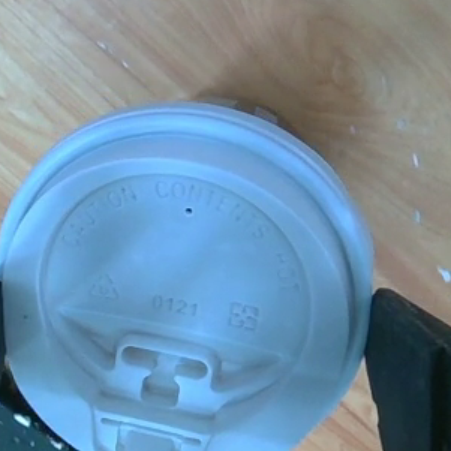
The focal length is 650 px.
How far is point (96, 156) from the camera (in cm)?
13.0
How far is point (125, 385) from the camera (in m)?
0.14
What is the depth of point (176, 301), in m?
0.14
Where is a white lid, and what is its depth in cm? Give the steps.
Location: (183, 246)
Opposite edges: (5, 293), (370, 293)
Size in pixels = 370 - 5 = 365 px
Real size ~ 7.8 cm
Depth = focal length * real size / size in pixels = 650 * 7.8 / 365 = 13.9 cm
